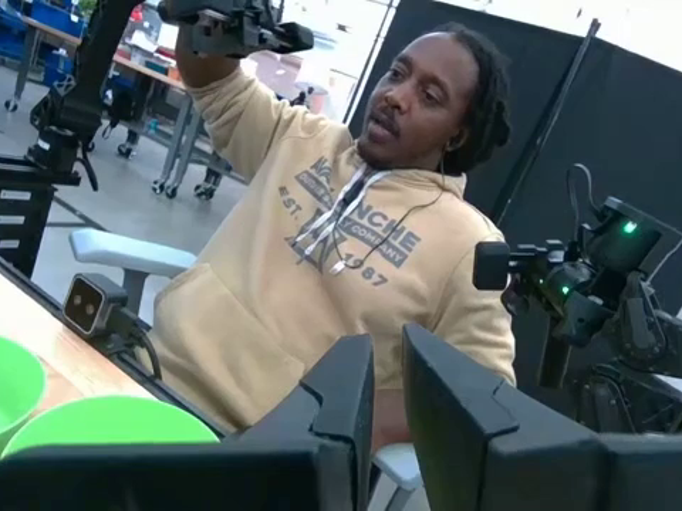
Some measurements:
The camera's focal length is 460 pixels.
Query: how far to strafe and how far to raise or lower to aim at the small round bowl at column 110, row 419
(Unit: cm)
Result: Left: 16.4 centimetres, down: 15.0 centimetres.
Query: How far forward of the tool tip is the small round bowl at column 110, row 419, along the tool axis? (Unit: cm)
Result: Approx. 15.4 centimetres.
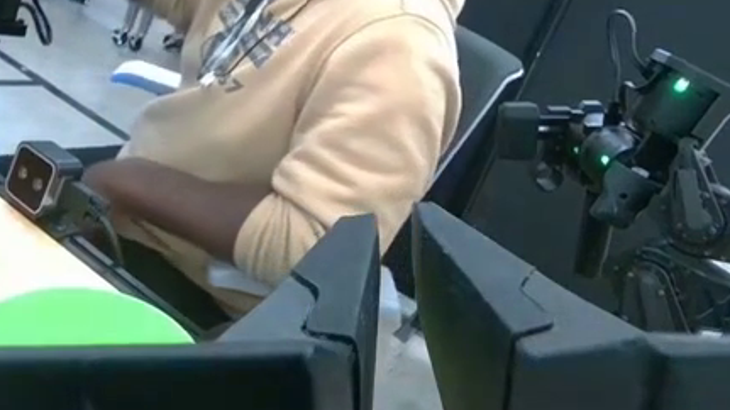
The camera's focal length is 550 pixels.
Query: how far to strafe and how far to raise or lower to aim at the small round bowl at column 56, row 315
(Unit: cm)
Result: Left: 16.8 centimetres, down: 14.8 centimetres.
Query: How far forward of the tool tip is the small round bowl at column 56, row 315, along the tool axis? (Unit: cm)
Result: Approx. 15.2 centimetres.
